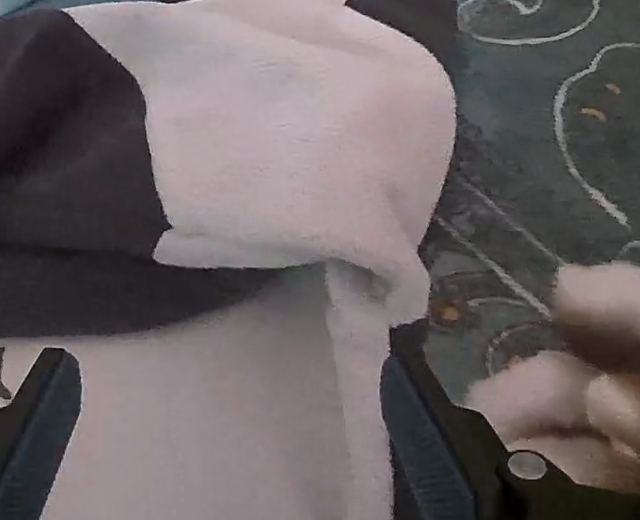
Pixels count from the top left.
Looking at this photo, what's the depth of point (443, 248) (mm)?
~184 mm
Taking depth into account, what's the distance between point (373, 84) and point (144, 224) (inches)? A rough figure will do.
~3 in
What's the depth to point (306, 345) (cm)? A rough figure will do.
~16 cm
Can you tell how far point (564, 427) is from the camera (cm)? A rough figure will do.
~14 cm
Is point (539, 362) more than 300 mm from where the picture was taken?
No
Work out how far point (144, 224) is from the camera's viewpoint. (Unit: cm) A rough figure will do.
~17 cm
